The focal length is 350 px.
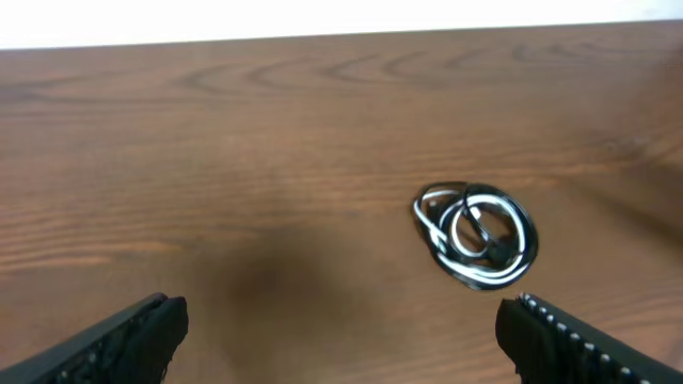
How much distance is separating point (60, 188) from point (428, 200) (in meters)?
0.387

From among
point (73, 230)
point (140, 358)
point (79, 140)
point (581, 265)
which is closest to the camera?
point (140, 358)

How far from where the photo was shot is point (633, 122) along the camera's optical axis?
1.687 ft

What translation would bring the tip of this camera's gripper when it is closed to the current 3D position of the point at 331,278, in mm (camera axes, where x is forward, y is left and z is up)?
(229, 11, -47)

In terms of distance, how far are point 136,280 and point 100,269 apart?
34 millimetres

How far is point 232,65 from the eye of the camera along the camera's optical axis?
1.623 feet

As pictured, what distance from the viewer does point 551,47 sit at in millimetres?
619

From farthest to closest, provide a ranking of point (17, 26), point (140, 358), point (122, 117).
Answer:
1. point (17, 26)
2. point (122, 117)
3. point (140, 358)

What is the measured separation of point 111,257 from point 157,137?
0.153 meters

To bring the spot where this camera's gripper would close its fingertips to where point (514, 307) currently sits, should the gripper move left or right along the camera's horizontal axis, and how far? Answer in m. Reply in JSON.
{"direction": "right", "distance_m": 0.048}

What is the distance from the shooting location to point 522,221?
1.147 feet

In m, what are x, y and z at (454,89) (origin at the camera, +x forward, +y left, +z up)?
(0.517, -0.164, 0.155)

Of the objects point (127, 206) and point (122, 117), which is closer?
point (127, 206)

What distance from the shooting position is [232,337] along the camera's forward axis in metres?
0.286

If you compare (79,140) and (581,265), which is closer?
(581,265)

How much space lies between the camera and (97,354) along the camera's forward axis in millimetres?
66

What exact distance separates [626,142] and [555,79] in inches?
5.79

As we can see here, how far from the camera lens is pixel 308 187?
0.383 meters

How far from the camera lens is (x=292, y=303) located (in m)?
0.308

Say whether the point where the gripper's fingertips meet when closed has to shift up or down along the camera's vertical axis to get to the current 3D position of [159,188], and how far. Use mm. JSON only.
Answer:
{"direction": "up", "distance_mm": 39}

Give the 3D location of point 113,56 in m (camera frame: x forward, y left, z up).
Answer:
(0.482, 0.324, 0.193)

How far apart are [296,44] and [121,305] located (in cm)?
42.9

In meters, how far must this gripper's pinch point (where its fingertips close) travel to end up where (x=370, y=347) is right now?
0.221

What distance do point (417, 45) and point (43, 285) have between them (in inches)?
22.63

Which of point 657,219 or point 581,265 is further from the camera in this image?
point 657,219

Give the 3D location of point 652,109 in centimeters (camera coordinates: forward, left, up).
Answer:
(53.9, -48.5, 13.2)

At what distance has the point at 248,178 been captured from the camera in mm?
382
